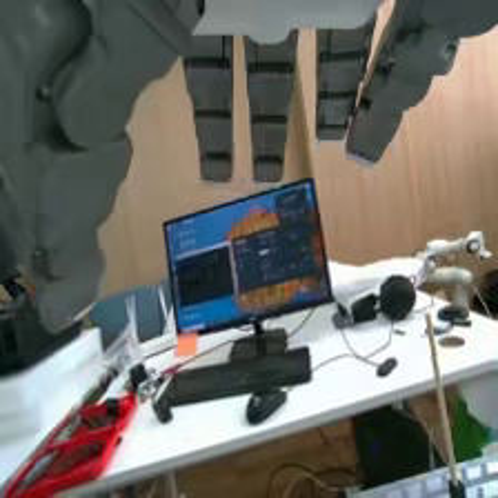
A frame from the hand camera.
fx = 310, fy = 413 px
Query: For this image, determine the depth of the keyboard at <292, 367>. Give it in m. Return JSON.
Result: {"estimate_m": 0.835}
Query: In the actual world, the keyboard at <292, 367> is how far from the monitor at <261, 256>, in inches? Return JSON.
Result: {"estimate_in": 12.3}
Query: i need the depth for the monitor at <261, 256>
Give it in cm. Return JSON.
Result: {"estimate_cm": 103.7}
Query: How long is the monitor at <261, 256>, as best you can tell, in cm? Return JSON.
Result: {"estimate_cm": 54.2}
